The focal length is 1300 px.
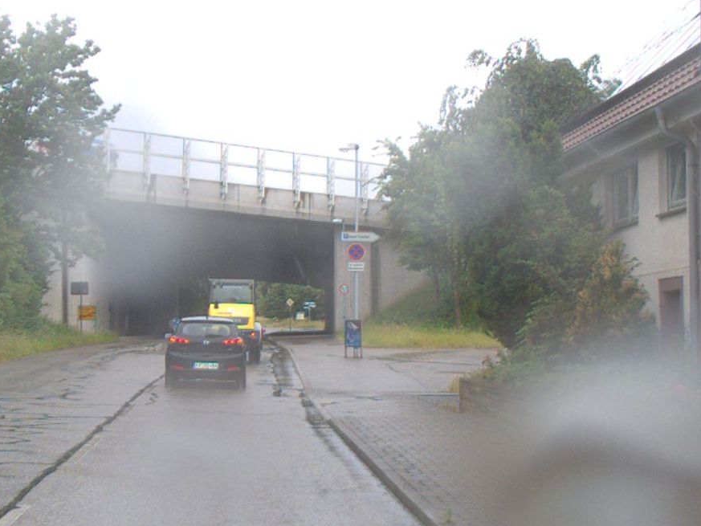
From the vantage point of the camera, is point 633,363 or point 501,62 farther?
point 501,62

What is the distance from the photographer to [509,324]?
19.8m

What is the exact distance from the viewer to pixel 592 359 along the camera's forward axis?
16.6 metres

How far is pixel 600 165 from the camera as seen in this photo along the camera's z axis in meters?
21.2

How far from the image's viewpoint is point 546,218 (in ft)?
63.8

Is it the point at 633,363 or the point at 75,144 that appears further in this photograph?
the point at 75,144

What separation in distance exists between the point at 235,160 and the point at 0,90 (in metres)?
19.7

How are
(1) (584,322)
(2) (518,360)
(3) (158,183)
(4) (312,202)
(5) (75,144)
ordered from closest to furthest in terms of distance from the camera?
(1) (584,322), (2) (518,360), (5) (75,144), (3) (158,183), (4) (312,202)

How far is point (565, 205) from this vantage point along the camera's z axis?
63.4ft

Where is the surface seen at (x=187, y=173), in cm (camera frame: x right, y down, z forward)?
(-934, -490, 7383)

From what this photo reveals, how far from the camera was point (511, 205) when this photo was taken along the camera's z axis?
19.7 metres

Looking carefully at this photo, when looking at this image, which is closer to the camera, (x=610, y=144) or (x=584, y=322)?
(x=584, y=322)

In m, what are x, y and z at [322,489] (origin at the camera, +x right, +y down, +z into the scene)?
(-0.25, 1.91, 11.43)

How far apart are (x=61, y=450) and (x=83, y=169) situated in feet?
150

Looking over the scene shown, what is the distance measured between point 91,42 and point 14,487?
2078 inches

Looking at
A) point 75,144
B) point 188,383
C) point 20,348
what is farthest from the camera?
point 75,144

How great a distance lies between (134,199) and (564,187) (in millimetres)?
54269

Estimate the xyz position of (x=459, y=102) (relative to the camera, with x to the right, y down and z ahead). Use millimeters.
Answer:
(2231, -3154, 27297)

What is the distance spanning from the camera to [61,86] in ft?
188

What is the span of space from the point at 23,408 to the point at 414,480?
9.95 meters

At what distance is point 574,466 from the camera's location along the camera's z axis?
1211 centimetres

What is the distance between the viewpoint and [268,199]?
7695 centimetres

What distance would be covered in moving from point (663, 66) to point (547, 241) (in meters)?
13.1
